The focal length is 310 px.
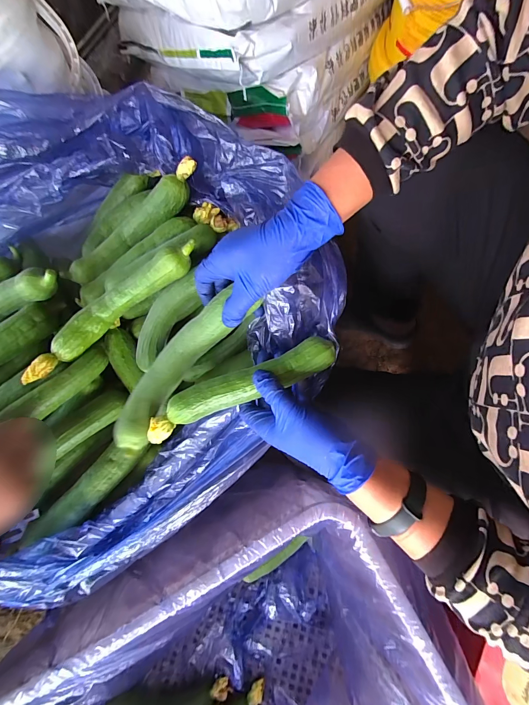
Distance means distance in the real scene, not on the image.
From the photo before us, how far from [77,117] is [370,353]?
0.68 m

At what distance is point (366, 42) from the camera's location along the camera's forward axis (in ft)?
2.03

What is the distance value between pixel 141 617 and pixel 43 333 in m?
0.37

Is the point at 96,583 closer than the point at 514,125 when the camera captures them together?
No

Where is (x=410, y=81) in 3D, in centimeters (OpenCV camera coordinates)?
(11.9, -22.1, 25.1)

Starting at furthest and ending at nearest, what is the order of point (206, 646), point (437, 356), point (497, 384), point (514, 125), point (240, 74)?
point (437, 356), point (206, 646), point (240, 74), point (514, 125), point (497, 384)

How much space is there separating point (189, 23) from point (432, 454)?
0.73m

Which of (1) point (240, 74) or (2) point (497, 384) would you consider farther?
(1) point (240, 74)

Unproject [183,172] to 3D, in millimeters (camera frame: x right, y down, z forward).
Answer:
(-106, -235, 402)

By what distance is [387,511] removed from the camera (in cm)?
28.3

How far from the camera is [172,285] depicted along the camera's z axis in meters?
0.39

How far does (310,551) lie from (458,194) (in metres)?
0.67

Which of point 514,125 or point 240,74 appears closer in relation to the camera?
point 514,125

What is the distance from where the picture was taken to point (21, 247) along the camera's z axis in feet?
1.45

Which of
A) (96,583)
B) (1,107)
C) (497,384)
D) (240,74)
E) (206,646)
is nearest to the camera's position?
(497,384)

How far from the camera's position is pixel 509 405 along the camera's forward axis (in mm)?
227

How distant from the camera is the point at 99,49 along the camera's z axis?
0.84 meters

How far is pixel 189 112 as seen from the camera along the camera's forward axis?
1.342 ft

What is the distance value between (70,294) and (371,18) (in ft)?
2.50

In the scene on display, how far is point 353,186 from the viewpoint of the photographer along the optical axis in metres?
0.27

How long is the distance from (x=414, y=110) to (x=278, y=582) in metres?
0.73

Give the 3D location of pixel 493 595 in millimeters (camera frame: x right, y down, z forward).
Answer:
(186, 198, 250)

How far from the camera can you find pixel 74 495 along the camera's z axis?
39.2cm
